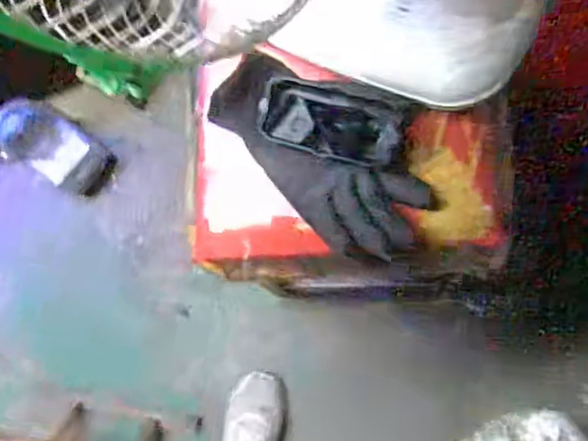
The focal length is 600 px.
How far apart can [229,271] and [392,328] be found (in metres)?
0.525

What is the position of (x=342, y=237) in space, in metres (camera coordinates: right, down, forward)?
(0.041, 0.014, 0.499)

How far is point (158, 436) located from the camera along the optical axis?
98.9 centimetres

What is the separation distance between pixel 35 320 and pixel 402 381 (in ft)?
2.195

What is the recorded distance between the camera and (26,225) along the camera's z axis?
1.114 metres

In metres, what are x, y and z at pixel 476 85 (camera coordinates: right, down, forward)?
(0.139, -0.103, 0.453)

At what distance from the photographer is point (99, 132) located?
1081mm

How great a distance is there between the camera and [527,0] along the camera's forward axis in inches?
17.06

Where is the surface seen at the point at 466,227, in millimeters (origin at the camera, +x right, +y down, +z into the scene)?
(142, 6, 489)

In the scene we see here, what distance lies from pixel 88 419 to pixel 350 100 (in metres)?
0.822

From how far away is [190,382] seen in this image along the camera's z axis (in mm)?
1033

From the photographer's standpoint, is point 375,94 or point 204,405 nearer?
point 375,94

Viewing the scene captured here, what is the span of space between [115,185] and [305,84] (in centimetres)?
69.2

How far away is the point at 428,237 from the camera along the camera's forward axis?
49.4 centimetres

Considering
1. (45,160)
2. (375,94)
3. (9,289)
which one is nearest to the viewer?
(375,94)

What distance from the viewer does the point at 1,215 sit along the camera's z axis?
1.120 metres

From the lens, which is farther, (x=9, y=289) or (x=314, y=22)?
(x=9, y=289)

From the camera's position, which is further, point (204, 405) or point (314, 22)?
point (204, 405)

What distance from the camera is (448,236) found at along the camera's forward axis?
1.612 feet

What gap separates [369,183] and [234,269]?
0.142 metres

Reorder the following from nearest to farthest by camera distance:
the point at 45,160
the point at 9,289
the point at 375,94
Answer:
1. the point at 375,94
2. the point at 45,160
3. the point at 9,289

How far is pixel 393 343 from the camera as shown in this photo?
3.238ft

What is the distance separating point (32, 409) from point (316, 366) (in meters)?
0.575
